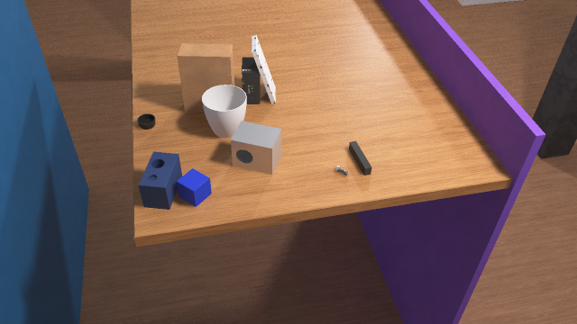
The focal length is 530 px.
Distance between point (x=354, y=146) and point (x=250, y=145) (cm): 22.6 cm
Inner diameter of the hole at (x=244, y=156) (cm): 3.6 cm
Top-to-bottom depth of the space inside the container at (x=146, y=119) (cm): 1.2 cm
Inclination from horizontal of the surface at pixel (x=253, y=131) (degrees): 0°
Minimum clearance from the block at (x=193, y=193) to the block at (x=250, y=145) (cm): 8.3 cm
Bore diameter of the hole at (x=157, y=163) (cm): 2.5 cm
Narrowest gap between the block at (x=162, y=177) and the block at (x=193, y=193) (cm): 0.9 cm
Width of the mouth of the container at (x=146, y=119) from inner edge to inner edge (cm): 3.4 cm
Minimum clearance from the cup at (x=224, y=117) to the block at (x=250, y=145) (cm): 2.3 cm
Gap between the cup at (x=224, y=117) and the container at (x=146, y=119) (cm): 11.9 cm
